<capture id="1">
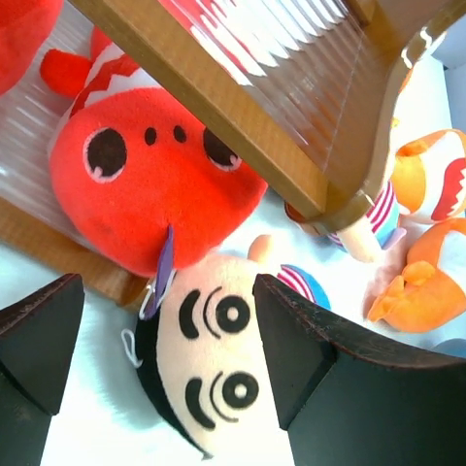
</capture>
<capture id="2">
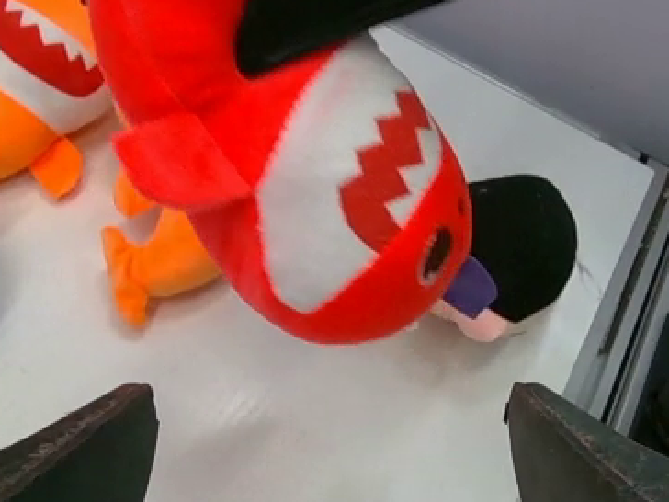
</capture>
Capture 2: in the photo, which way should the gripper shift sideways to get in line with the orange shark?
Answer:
left
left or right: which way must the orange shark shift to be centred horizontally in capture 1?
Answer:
left
